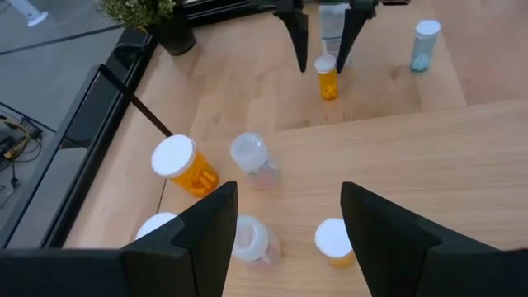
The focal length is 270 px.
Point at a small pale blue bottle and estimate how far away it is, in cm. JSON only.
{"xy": [427, 27], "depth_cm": 31.0}
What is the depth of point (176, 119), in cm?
45.1
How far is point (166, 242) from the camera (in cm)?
6.1
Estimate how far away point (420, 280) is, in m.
0.06
